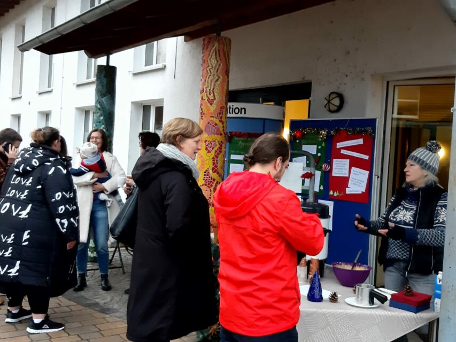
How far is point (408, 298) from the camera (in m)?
3.148
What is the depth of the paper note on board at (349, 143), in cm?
593.4
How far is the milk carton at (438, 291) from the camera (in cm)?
325.6
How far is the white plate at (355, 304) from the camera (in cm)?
315.4
